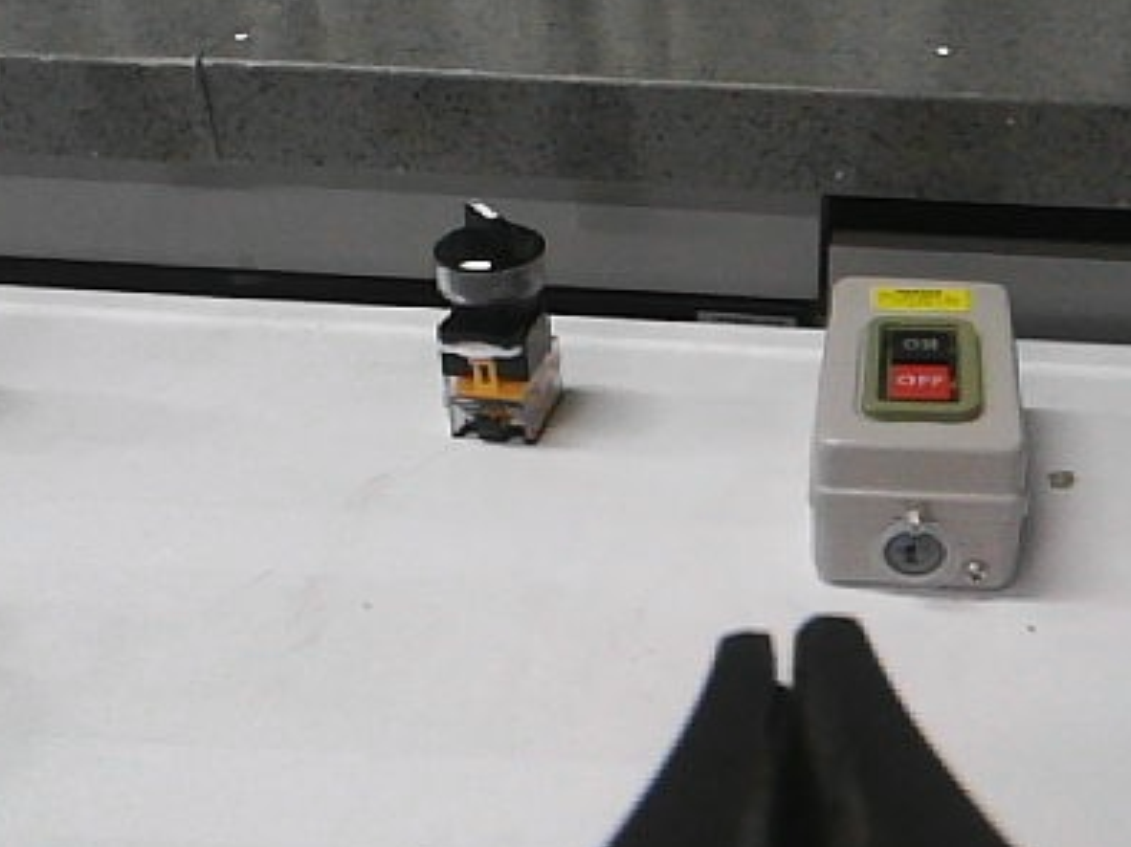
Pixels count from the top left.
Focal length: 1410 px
Query: How wide should I open the fingers to get around the grey switch box? Roughly is fine. Tell me briefly.
Result: About 6 cm, judging by the image.
Query: Let me know the depth of the grey switch box. Roughly is fine. Answer in a sentence.
Result: It's about 38 cm away.
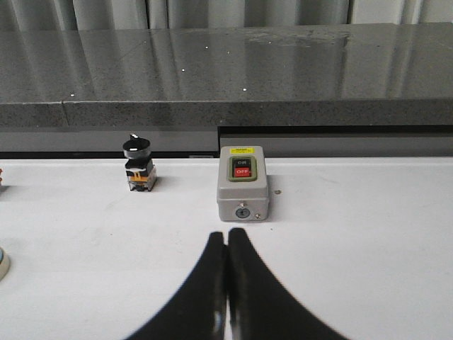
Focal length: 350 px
Query: Let me know the depth of the grey switch box. Roughly is fine. Answer in a sentence.
Result: It's about 38 cm away.
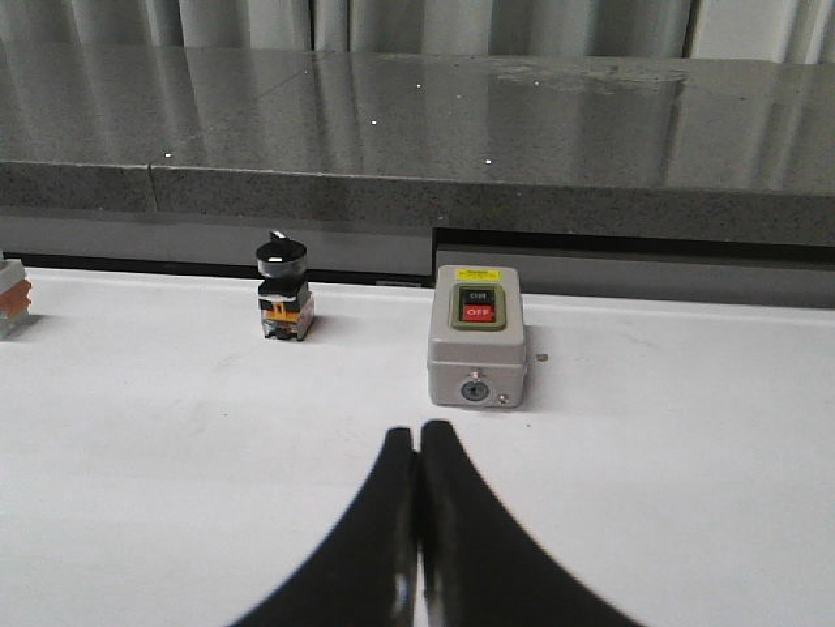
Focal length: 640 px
Query: Let me know the depth of the grey switch box. Roughly is fine. Answer in a sentence.
Result: It's about 38 cm away.
